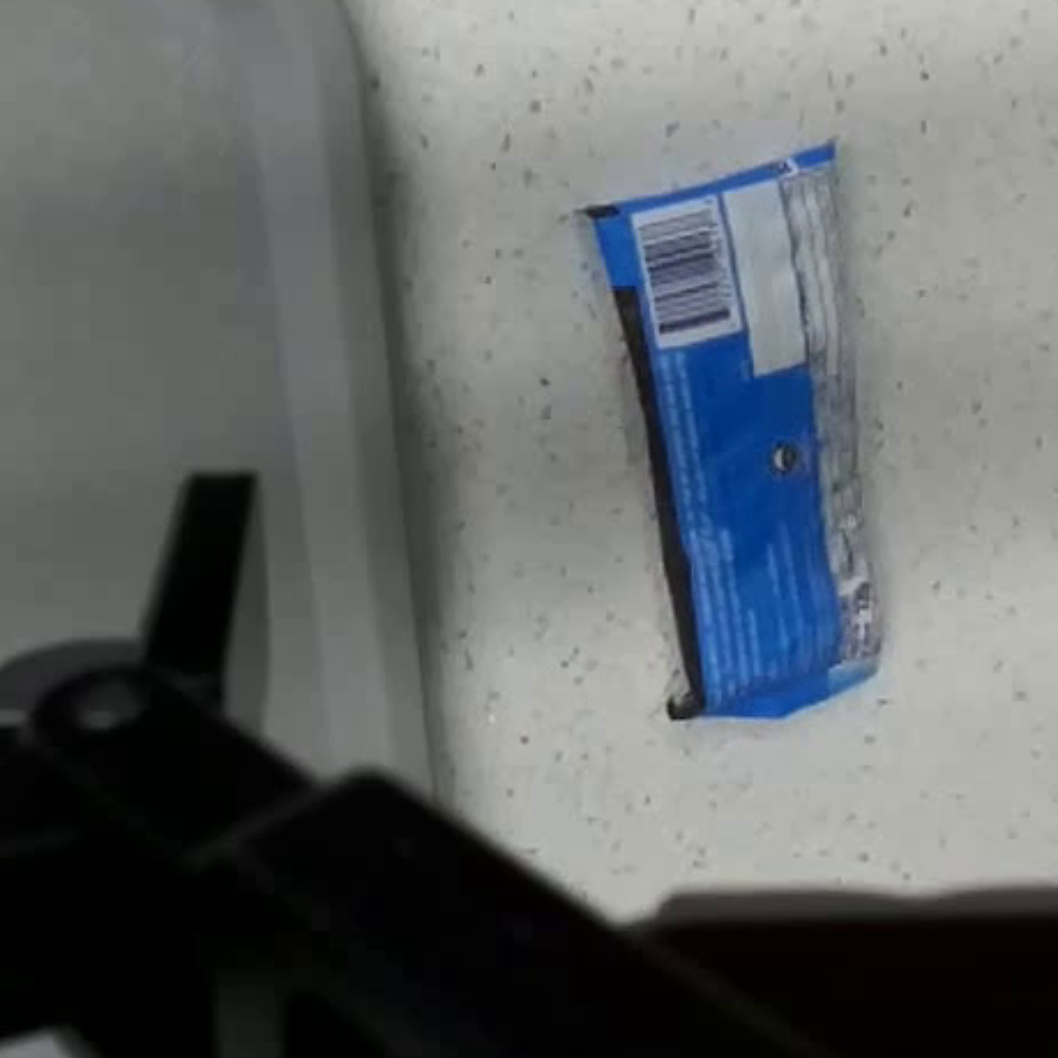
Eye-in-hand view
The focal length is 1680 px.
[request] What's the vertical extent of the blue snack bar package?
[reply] about 1.9 centimeters
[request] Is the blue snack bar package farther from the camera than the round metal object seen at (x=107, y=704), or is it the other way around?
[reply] the blue snack bar package
